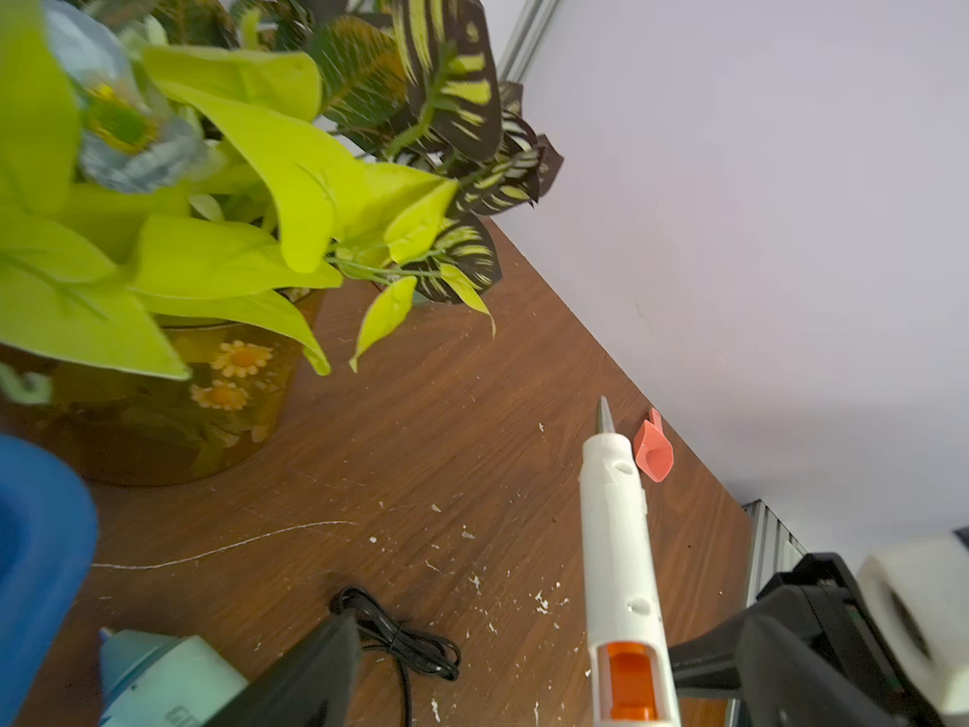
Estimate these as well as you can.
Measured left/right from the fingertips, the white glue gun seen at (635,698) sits 1.0 inches to the right.
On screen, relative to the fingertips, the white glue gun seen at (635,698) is lower.
